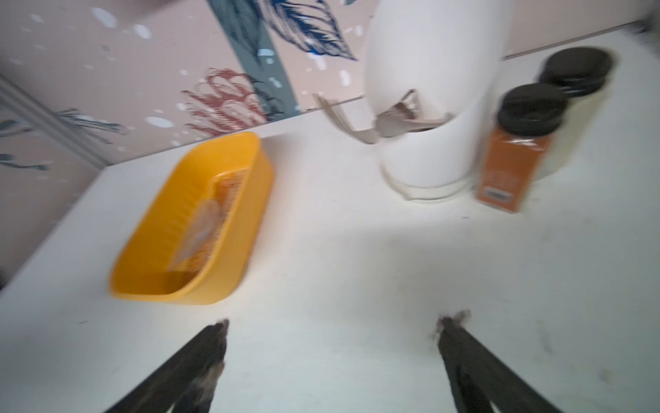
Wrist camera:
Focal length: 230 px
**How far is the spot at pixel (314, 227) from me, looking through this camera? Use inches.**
The distance between the lens and the spot at pixel (314, 227) is 11.8 inches.

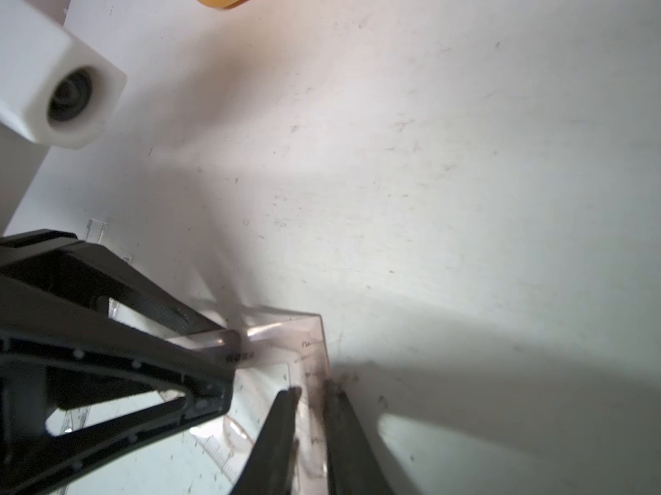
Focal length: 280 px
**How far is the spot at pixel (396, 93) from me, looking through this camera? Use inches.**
The distance between the lens and the spot at pixel (396, 93) is 4.0 inches.

